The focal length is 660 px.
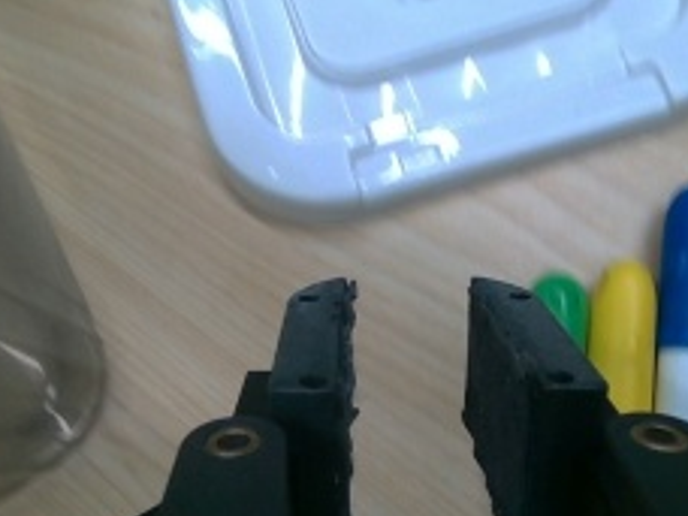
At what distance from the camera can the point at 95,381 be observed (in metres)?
0.188

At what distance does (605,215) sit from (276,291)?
98 mm

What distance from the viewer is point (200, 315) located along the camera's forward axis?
192 mm

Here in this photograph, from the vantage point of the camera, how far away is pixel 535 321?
8.7cm

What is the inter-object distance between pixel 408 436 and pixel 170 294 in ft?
0.265

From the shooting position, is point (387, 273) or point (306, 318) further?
point (387, 273)

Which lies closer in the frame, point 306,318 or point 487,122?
point 306,318

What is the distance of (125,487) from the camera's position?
17.9cm

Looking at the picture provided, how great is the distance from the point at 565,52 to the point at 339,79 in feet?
0.224

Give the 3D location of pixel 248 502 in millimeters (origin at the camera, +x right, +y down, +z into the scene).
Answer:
(-9, 23, 60)

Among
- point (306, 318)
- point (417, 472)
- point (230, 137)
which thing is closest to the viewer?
point (306, 318)

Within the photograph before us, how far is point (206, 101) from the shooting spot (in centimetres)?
20.0

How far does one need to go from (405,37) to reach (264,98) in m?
0.047

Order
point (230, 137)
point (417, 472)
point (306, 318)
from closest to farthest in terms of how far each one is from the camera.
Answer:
1. point (306, 318)
2. point (417, 472)
3. point (230, 137)

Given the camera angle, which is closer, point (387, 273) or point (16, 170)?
point (387, 273)

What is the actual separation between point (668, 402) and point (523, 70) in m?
0.103

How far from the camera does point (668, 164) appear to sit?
0.191 metres

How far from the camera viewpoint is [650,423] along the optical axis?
0.071 meters

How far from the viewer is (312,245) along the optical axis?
19.5cm

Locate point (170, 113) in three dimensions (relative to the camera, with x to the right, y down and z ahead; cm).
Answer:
(-5.5, -4.6, 21.3)

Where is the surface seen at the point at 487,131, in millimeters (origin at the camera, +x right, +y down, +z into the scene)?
(42, -36, 191)

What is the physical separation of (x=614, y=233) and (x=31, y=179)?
179 millimetres

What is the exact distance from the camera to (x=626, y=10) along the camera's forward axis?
199mm
